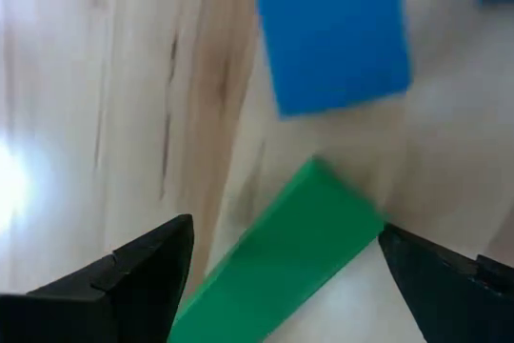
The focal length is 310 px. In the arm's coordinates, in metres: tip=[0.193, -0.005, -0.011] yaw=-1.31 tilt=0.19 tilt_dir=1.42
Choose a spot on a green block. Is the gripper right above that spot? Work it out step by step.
Green block: at (321, 223)
Spot straight below the gripper: (285, 228)
Offset right in the image ~ 0.012 m
Offset up in the image ~ 0.006 m
Image right, in the arm's axes = (cos(yaw), sin(yaw)) = (cos(-1.31), sin(-1.31)) = (0.258, -0.966)
Image up, in the arm's axes = (-sin(yaw), cos(yaw)) = (0.966, 0.258)
Move = offset right * image right + offset up * image up = 0.012 * (0.258, -0.966) + 0.006 * (0.966, 0.258) = (0.009, -0.010) m
Target = tip + move = (0.193, -0.005) + (0.009, -0.010) = (0.202, -0.015) m
Length of the move = sqrt(0.009**2 + (-0.010)**2) = 0.013 m
Lined up (within 0.02 m)? 0.013 < 0.02, so yes
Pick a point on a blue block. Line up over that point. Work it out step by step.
Blue block: at (337, 52)
Spot straight below the gripper: (285, 228)
Offset right in the image ~ 0.013 m
Offset up in the image ~ 0.055 m
Image right, in the arm's axes = (cos(yaw), sin(yaw)) = (cos(-1.31), sin(-1.31)) = (0.258, -0.966)
Image up, in the arm's axes = (-sin(yaw), cos(yaw)) = (0.966, 0.258)
Move = offset right * image right + offset up * image up = 0.013 * (0.258, -0.966) + 0.055 * (0.966, 0.258) = (0.056, 0.002) m
Target = tip + move = (0.193, -0.005) + (0.056, 0.002) = (0.249, -0.003) m
Length of the move = sqrt(0.056**2 + 0.002**2) = 0.056 m
Lined up before moving (within 0.02 m)? 0.056 >= 0.02, so no
